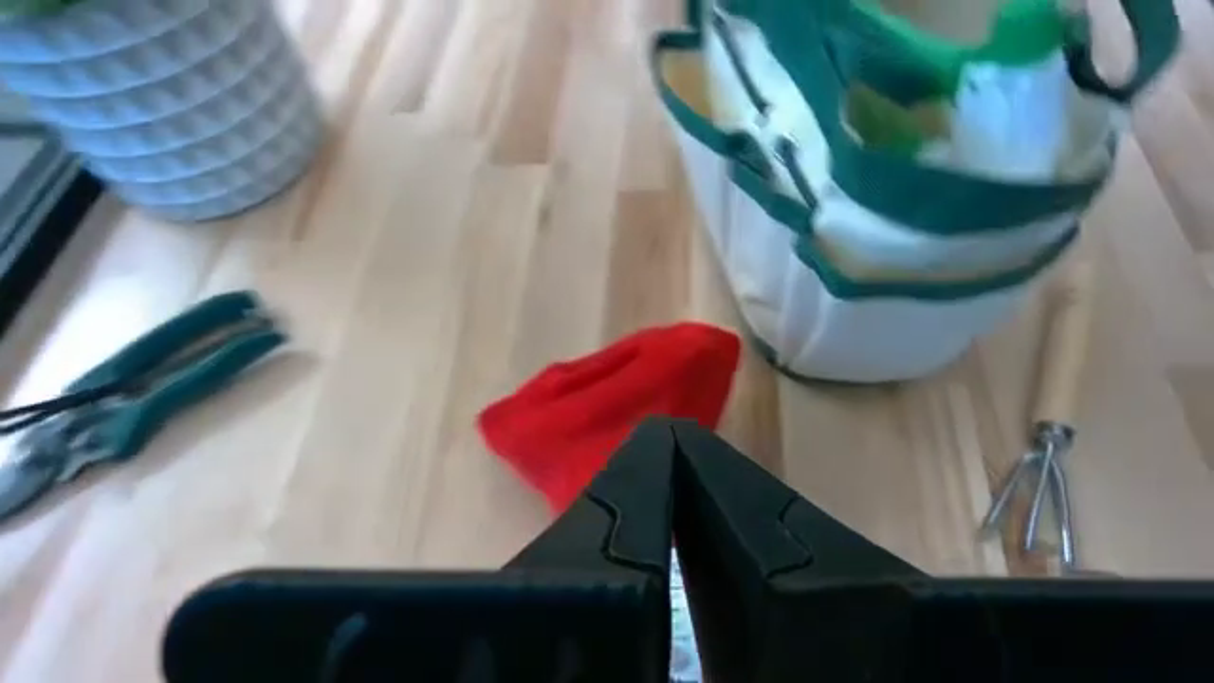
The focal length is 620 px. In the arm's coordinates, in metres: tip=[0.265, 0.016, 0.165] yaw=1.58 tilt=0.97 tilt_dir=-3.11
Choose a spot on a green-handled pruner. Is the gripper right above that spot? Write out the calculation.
Green-handled pruner: pixel (90, 427)
Going straight down, the gripper lands at: (655, 634)
Offset right in the picture ≈ -0.269 m
Offset up in the picture ≈ 0.091 m
Picture right, in the arm's axes = (cos(yaw), sin(yaw)) = (cos(1.58), sin(1.58)) = (-0.009, 1.000)
Picture up, in the arm's axes = (-sin(yaw), cos(yaw)) = (-1.000, -0.009)
Move = offset right × picture right + offset up × picture up = -0.269 × (-0.009, 1.000) + 0.091 × (-1.000, -0.009) = (-0.089, -0.270) m
New position = tip + move = (0.265, 0.016) + (-0.089, -0.270) = (0.176, -0.254) m
Distance to move = √((-0.089)² + (-0.270)²) = 0.284 m
Lined up (within 0.02 m)? 0.284 ≥ 0.02, so no
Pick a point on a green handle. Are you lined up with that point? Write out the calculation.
Green handle: pixel (137, 420)
Going straight down, the gripper lands at: (655, 634)
Offset right in the picture ≈ -0.244 m
Offset up in the picture ≈ 0.093 m
Picture right, in the arm's axes = (cos(yaw), sin(yaw)) = (cos(1.58), sin(1.58)) = (-0.009, 1.000)
Picture up, in the arm's axes = (-sin(yaw), cos(yaw)) = (-1.000, -0.009)
Move = offset right × picture right + offset up × picture up = -0.244 × (-0.009, 1.000) + 0.093 × (-1.000, -0.009) = (-0.091, -0.245) m
New position = tip + move = (0.265, 0.016) + (-0.091, -0.245) = (0.174, -0.229) m
Distance to move = √((-0.091)² + (-0.245)²) = 0.261 m
Lined up (within 0.02 m)? 0.261 ≥ 0.02, so no
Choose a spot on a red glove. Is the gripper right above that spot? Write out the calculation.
Red glove: pixel (554, 427)
Going straight down, the gripper lands at: (655, 634)
Offset right in the picture ≈ -0.037 m
Offset up in the picture ≈ 0.067 m
Picture right, in the arm's axes = (cos(yaw), sin(yaw)) = (cos(1.58), sin(1.58)) = (-0.009, 1.000)
Picture up, in the arm's axes = (-sin(yaw), cos(yaw)) = (-1.000, -0.009)
Move = offset right × picture right + offset up × picture up = -0.037 × (-0.009, 1.000) + 0.067 × (-1.000, -0.009) = (-0.067, -0.038) m
New position = tip + move = (0.265, 0.016) + (-0.067, -0.038) = (0.198, -0.022) m
Distance to move = √((-0.067)² + (-0.038)²) = 0.077 m
Lined up (within 0.02 m)? 0.077 ≥ 0.02, so no
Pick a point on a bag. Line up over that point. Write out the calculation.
Bag: pixel (845, 325)
Going straight down, the gripper lands at: (655, 634)
Offset right in the picture ≈ 0.074 m
Offset up in the picture ≈ 0.090 m
Picture right, in the arm's axes = (cos(yaw), sin(yaw)) = (cos(1.58), sin(1.58)) = (-0.009, 1.000)
Picture up, in the arm's axes = (-sin(yaw), cos(yaw)) = (-1.000, -0.009)
Move = offset right × picture right + offset up × picture up = 0.074 × (-0.009, 1.000) + 0.090 × (-1.000, -0.009) = (-0.091, 0.073) m
New position = tip + move = (0.265, 0.016) + (-0.091, 0.073) = (0.174, 0.089) m
Distance to move = √((-0.091)² + 0.073²) = 0.117 m
Lined up to begin with (within 0.02 m)? 0.117 ≥ 0.02, so no
